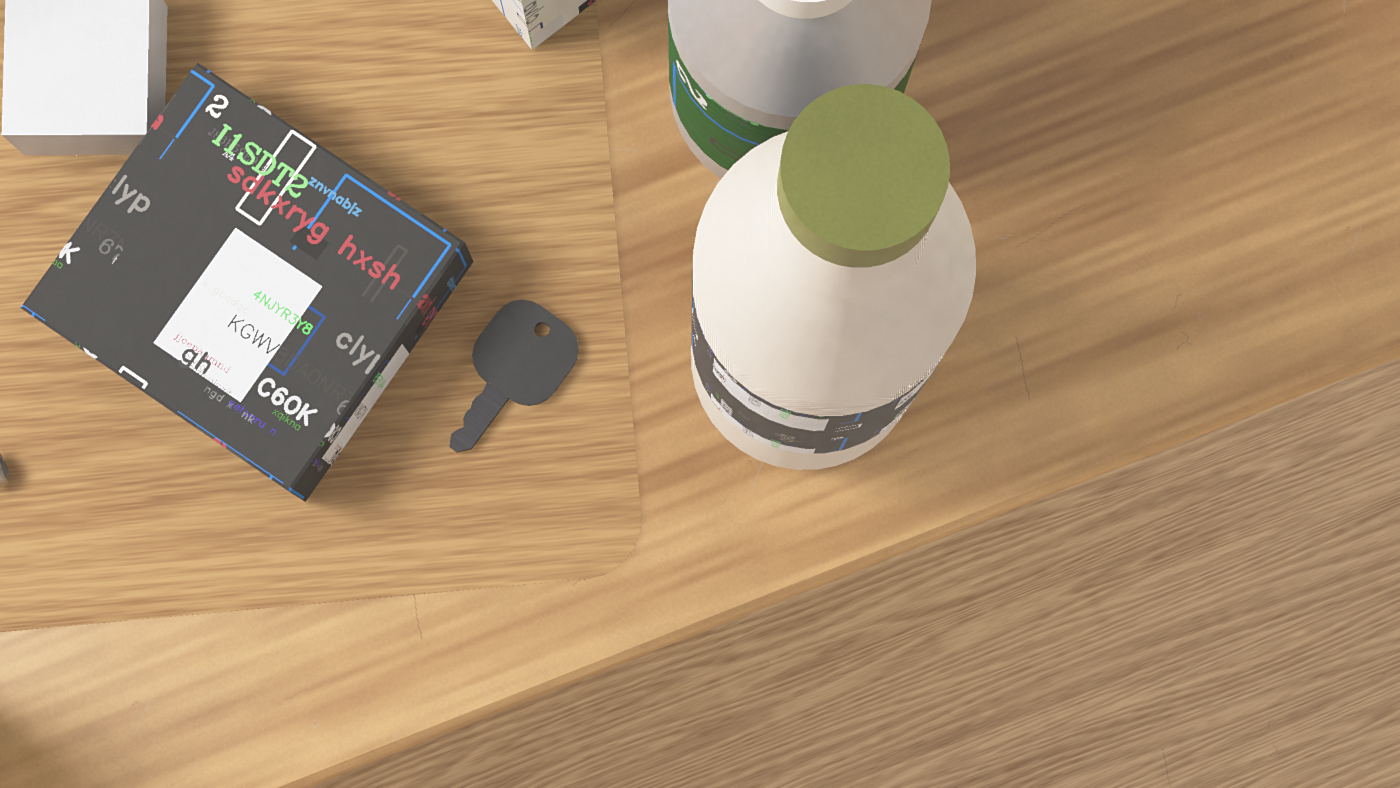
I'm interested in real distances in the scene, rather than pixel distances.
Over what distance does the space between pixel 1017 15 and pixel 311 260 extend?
20.0cm

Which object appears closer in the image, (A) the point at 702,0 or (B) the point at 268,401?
(A) the point at 702,0

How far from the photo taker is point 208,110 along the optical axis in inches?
26.28

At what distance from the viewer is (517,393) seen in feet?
2.246

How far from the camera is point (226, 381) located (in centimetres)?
65.8

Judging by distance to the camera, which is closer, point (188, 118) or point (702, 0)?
point (702, 0)

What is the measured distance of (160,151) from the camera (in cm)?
66.6

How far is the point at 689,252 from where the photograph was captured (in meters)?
0.693

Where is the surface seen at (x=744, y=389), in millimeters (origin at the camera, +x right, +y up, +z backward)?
(10, 1, -576)

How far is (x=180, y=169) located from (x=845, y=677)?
923 mm

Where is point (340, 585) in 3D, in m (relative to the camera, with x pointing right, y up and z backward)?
(-0.094, -0.050, -0.681)

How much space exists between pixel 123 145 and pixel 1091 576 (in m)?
0.956

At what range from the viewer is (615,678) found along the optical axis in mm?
1533

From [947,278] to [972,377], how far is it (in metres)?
0.159

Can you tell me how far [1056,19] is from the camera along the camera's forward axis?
27.65 inches

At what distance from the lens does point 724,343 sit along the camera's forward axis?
549 mm
